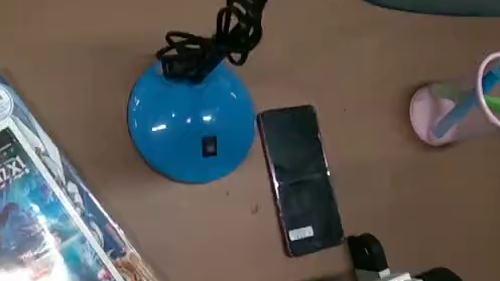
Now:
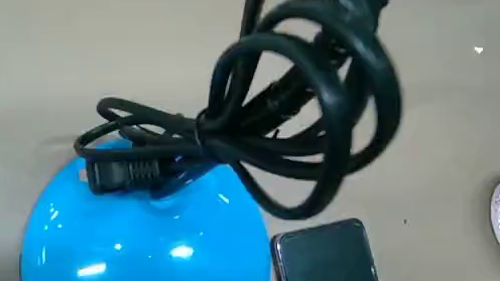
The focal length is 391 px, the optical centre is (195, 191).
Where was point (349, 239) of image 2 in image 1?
[305, 116]
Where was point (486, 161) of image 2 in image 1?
[411, 74]
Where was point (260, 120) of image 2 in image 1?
[236, 37]
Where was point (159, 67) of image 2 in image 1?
[194, 15]
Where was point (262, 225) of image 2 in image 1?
[251, 104]
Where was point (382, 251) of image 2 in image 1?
[328, 126]
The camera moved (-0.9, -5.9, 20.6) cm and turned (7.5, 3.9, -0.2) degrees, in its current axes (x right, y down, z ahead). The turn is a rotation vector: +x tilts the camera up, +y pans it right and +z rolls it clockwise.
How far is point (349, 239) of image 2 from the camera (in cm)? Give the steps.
In image 1: (305, 116)
Lens distortion: small
Without the rotation = (305, 116) rotated by (-7.5, -3.9, 0.2) degrees = (275, 169)
Shift in x = 275 - 349 = -74 px
Pixels from centre = 275 - 195 = 80 px
Depth = (focal length * move right - pixels from centre * move ahead) / shift = (391 * (-0.9) - 80 * 20.6) / (-74) = (-351.9 - 1648) / (-74) = -1999.9 / (-74) = 27.0 cm
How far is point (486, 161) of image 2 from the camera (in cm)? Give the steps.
In image 1: (411, 74)
Lens distortion: small
Without the rotation = (411, 74) rotated by (-7.5, -3.9, 0.2) degrees = (372, 132)
Shift in x = 372 - 486 = -114 px
Pixels from centre = 372 - 195 = 177 px
Depth = (focal length * move right - pixels from centre * move ahead) / shift = (391 * (-0.9) - 177 * 20.6) / (-114) = (-351.9 - 3646.2) / (-114) = -3998.1 / (-114) = 35.1 cm
